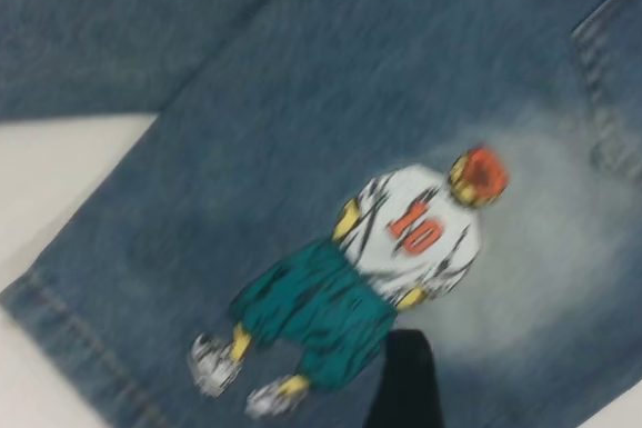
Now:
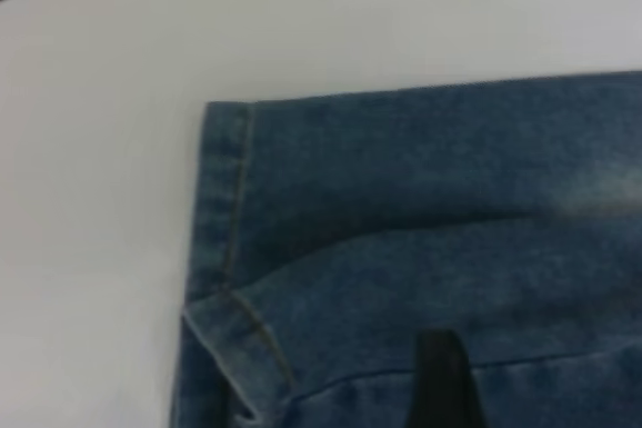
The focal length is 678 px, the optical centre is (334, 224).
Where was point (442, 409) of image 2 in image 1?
on the gripper
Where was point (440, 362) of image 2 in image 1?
on the gripper
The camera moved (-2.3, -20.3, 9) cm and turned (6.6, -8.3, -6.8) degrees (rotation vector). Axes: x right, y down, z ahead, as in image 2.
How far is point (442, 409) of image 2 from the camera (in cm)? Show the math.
Same point in image 1: it moves with the camera, so can't triangulate
Estimated depth ≈ 9.7 cm
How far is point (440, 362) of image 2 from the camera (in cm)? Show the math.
Same point in image 1: it moves with the camera, so can't triangulate
Estimated depth ≈ 11.2 cm
